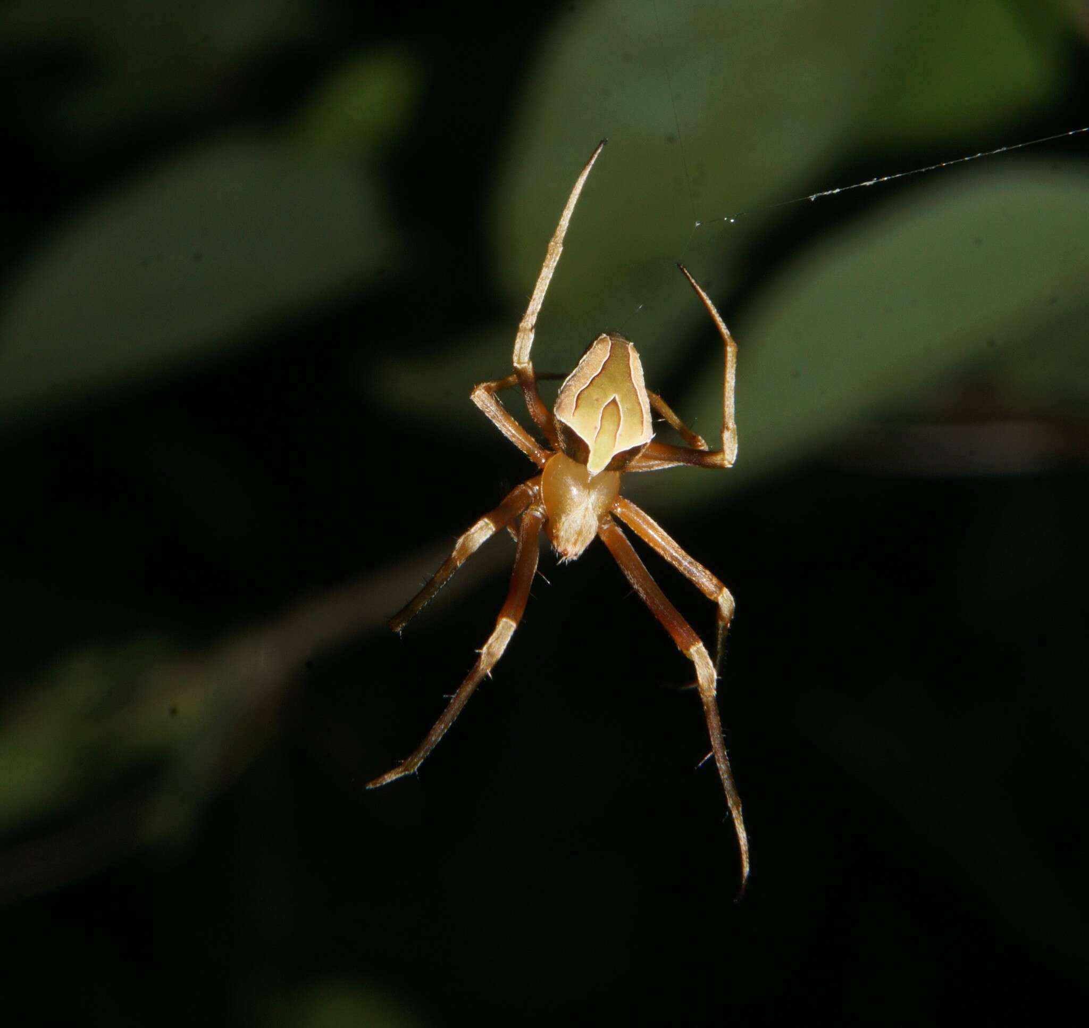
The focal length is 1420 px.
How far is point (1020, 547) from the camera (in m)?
0.08
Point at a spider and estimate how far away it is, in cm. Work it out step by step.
Pixel: (591, 499)
Edges: (591, 156), (743, 885)
Apparent span = sqrt((743 - 591)^2 + (885 - 156)^2) = 745 px
Actual span ≈ 3.2 cm
Distance from the camera = focal length * actual span / apparent span = 1420 * 3.2 / 745 = 6.1 cm
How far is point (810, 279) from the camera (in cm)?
5.3
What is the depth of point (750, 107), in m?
0.05
